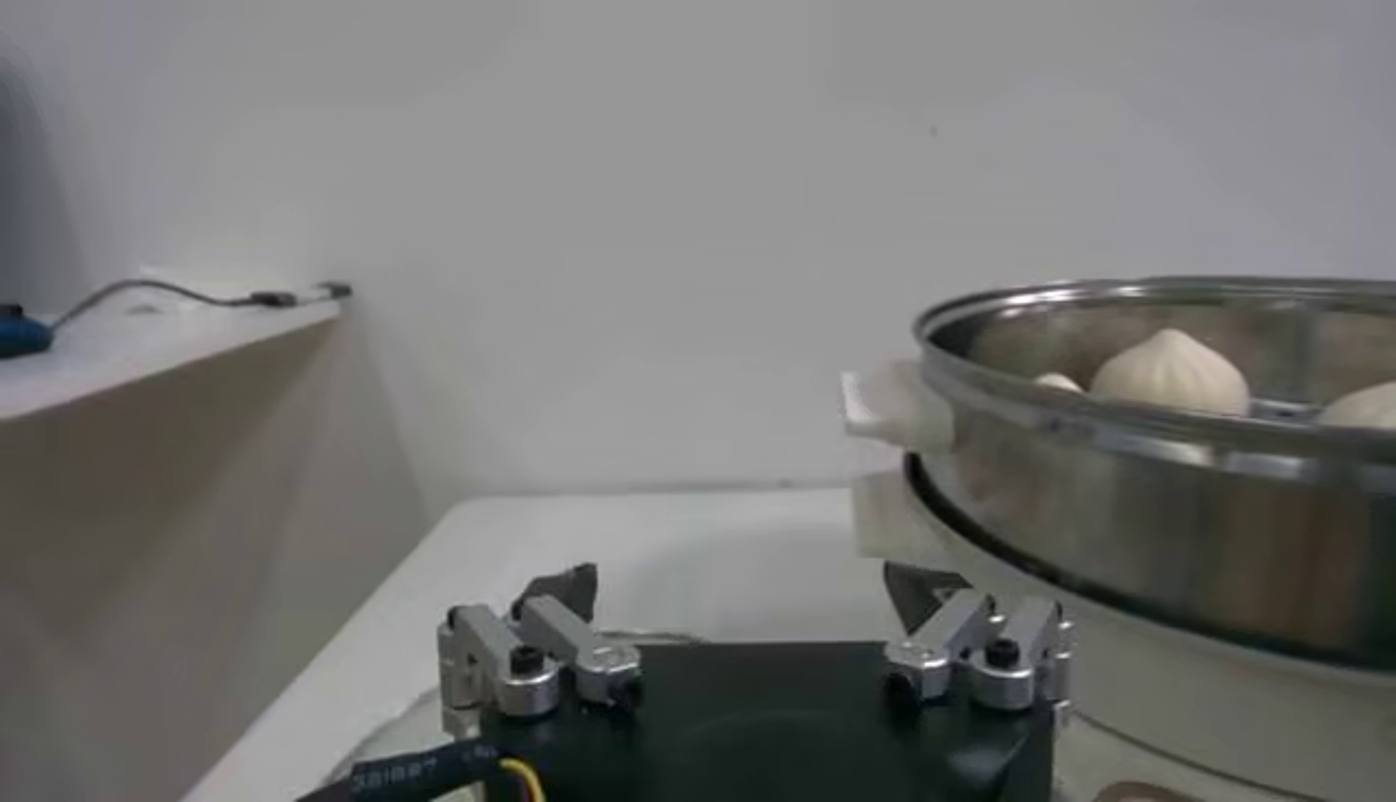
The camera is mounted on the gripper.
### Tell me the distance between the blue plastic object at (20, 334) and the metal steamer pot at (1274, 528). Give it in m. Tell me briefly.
It's about 0.658 m.

